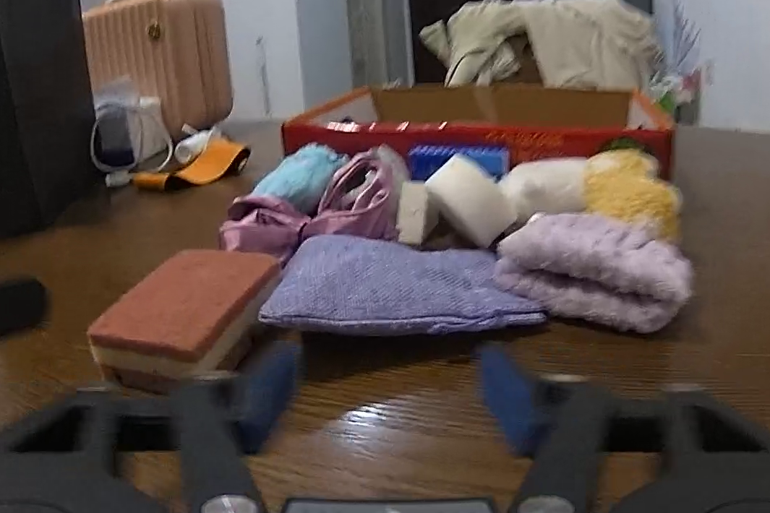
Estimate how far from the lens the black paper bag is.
~16 inches
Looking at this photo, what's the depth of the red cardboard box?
~25 inches
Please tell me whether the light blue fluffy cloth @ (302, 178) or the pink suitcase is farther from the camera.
the pink suitcase
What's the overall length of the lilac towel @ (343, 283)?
~5 inches
